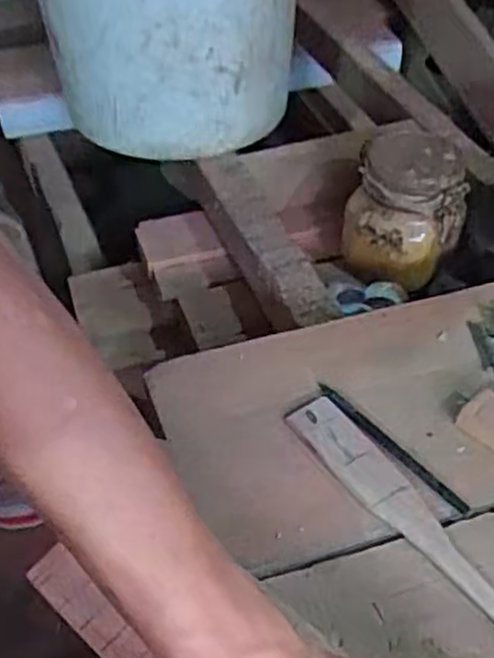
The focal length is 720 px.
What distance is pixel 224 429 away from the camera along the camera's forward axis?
50.0cm

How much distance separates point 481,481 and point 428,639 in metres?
0.12

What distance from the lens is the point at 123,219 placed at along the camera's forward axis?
1585mm

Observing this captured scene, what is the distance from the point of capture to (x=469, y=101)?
121.7cm

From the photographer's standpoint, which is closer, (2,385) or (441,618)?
(2,385)

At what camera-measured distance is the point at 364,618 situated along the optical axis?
0.40 meters

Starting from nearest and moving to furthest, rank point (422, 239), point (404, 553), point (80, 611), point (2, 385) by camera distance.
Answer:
point (2, 385), point (80, 611), point (404, 553), point (422, 239)

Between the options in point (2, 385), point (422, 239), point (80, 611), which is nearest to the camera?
point (2, 385)

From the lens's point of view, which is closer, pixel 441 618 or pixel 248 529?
pixel 441 618

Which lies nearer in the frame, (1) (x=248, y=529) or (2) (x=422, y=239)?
(1) (x=248, y=529)

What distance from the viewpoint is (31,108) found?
1183 mm

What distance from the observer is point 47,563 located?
1.345ft

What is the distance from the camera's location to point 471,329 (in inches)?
22.29

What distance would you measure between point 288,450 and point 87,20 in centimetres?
49.1

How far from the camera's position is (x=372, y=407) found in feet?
1.68

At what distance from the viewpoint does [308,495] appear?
1.508ft

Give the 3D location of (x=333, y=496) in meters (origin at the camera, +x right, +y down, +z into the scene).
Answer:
(0.057, 0.111, 0.460)

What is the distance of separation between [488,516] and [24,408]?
304 millimetres

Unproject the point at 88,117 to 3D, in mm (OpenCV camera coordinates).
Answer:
(-177, -236, 840)

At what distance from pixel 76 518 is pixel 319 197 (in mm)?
587

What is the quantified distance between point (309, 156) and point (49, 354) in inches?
22.76

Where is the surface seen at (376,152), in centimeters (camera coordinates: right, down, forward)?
(12.6, -16.8, 70.4)

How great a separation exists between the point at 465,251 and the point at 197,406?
0.34 meters
